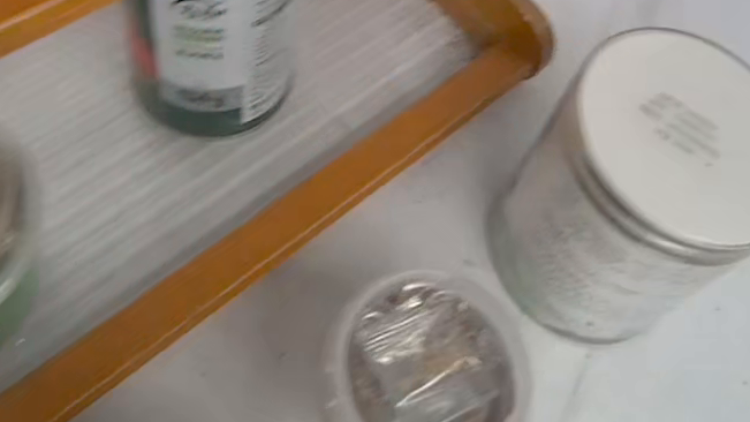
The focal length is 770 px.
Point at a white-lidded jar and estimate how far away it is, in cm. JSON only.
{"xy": [659, 181], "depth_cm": 25.3}
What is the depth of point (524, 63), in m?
0.372
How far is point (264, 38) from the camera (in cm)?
29.7
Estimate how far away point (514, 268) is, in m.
0.323
